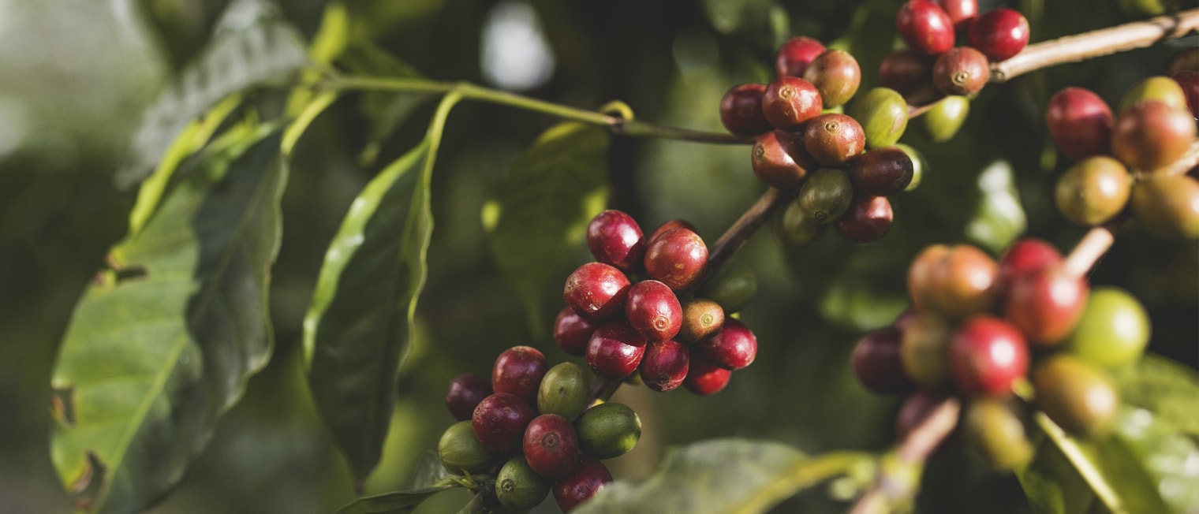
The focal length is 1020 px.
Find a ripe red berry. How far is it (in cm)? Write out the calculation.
Position in the image: (988, 356)
Edges: (981, 314), (994, 396)
Size in the image = sqrt((994 - 981)**2 + (396 - 314)**2) = 83 px
True size ~ 1.4 cm
Depth = focal length * true size / size in the image = 1020 * 1.4 / 83 = 17.2 cm
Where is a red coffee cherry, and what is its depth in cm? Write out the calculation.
Position in the image: (1046, 304)
Edges: (1011, 322), (1086, 285)
Size in the image = sqrt((1086 - 1011)**2 + (322 - 285)**2) = 84 px
True size ~ 1.4 cm
Depth = focal length * true size / size in the image = 1020 * 1.4 / 84 = 17.0 cm
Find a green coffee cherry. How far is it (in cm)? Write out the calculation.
Position in the image: (1111, 329)
Edges: (1086, 361), (1133, 297)
Size in the image = sqrt((1133 - 1086)**2 + (361 - 297)**2) = 79 px
True size ~ 1.4 cm
Depth = focal length * true size / size in the image = 1020 * 1.4 / 79 = 18.1 cm
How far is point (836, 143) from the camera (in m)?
0.232
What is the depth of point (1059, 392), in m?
0.174
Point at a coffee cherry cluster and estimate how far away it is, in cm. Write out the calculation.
Position in the image: (1003, 344)
Edges: (857, 344), (1143, 346)
Size in the image = sqrt((1143 - 857)**2 + (346 - 344)**2) = 286 px
True size ~ 5.0 cm
Depth = focal length * true size / size in the image = 1020 * 5.0 / 286 = 17.8 cm
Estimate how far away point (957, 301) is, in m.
0.180
